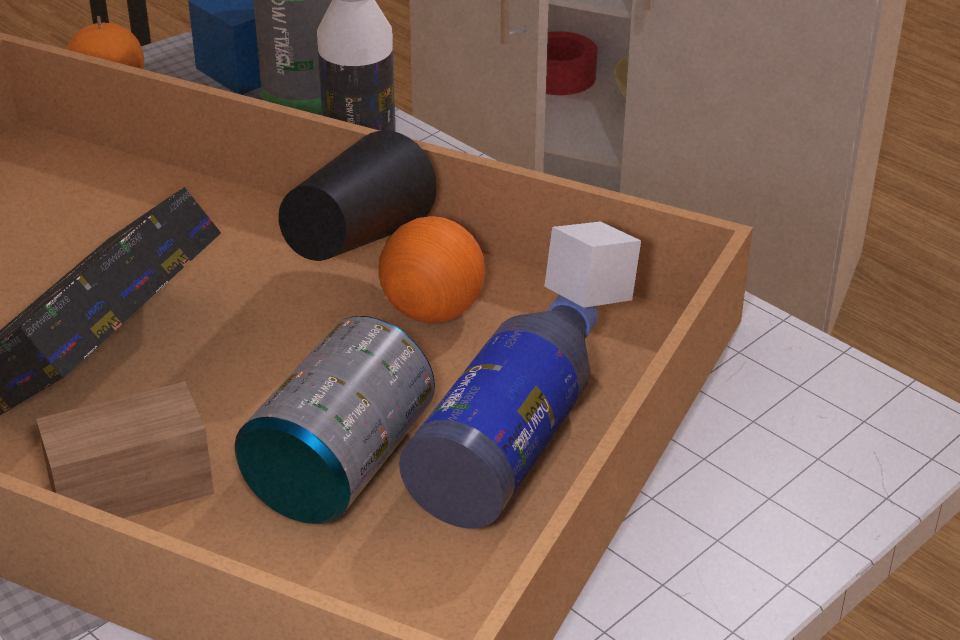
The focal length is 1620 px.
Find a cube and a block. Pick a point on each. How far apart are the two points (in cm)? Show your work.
Cube: at (592, 264), depth ~ 98.1 cm
Block: at (129, 452), depth ~ 89.6 cm
Gap across the image ~ 28.3 cm
Depth gap = 98.1 - 89.6 = 8.5 cm
Straight-line distance = sqrt(gap across the image**2 + depth gap**2) = sqrt(28.3**2 + 8.5**2) = 29.5 cm
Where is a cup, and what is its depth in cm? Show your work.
Pixel: (359, 197)
Edge pixels: (335, 158), (378, 239)
Span in pixels = sqrt((378 - 335)**2 + (239 - 158)**2) = 92 px
Actual span ~ 5.8 cm
Depth = focal length * actual span / span in pixels = 1620 * 5.8 / 92 = 102.1 cm
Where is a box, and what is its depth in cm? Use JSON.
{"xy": [99, 296], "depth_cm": 96.0}
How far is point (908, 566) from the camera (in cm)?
200.4
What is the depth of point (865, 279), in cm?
248.5
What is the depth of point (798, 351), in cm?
105.0
